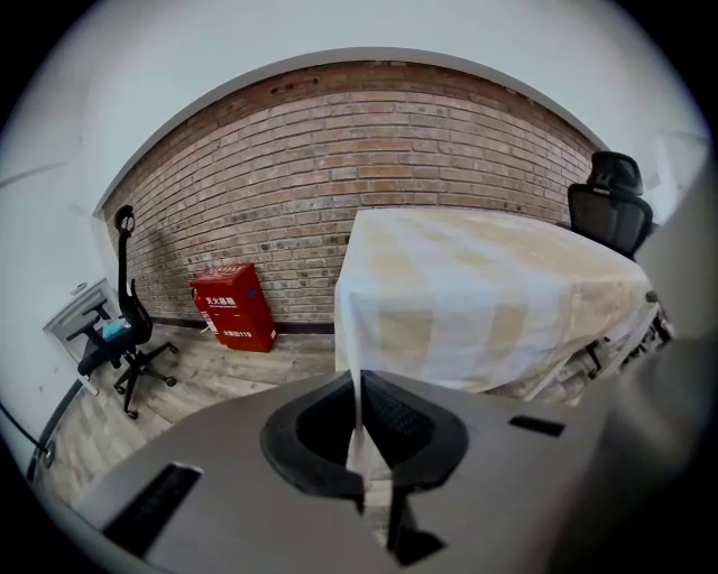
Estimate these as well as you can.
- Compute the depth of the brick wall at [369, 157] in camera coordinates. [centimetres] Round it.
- About 63 centimetres.
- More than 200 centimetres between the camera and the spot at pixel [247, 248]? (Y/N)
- N.
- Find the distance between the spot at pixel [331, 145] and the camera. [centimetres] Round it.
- About 61 centimetres.
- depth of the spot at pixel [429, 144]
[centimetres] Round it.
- About 59 centimetres.
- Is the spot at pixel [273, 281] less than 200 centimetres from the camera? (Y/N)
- Y.
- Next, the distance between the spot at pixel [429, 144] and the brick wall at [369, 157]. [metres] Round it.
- About 0.28 metres.
